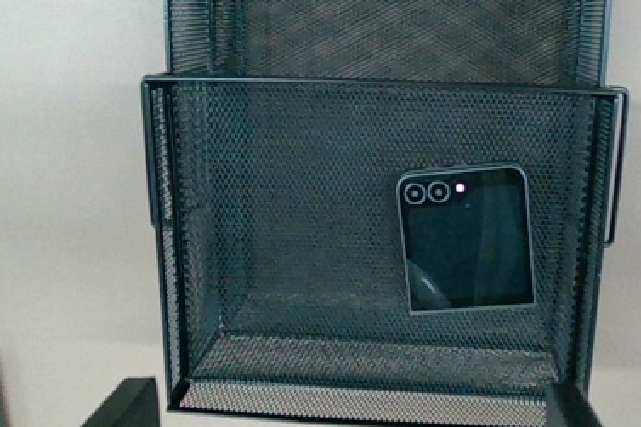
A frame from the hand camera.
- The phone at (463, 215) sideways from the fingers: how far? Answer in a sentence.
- It's 2.0 inches to the right.
